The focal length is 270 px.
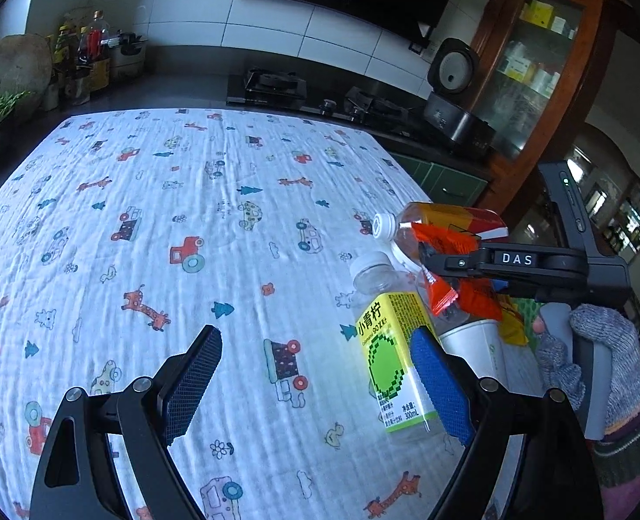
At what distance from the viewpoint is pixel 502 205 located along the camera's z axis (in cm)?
101.1

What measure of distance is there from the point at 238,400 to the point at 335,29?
1.265 meters

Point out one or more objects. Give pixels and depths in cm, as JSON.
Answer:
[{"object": "cartoon-print tablecloth", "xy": [182, 215], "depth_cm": 26.4}, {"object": "yellow-green label", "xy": [391, 368], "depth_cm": 17.6}]

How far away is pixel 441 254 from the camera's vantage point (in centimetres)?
20.9

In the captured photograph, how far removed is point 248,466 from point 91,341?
0.491ft

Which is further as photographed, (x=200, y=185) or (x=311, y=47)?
(x=311, y=47)

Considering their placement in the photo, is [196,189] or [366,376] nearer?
[366,376]

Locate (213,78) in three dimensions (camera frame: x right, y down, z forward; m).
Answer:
(-0.385, -0.663, 0.764)

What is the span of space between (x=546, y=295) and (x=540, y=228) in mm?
4643

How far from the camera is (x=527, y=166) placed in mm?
858

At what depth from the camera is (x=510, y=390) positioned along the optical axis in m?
0.229

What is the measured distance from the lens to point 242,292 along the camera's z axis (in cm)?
22.6

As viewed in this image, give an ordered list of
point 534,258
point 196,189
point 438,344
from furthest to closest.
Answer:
1. point 196,189
2. point 534,258
3. point 438,344

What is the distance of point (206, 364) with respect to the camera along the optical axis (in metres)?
0.093

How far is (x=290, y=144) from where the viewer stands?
459mm

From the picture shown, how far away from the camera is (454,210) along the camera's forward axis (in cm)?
29.1

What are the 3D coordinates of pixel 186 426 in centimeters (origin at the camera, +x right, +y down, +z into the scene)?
(-4.4, 5.6, 6.9)

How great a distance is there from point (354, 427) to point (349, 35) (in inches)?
51.02
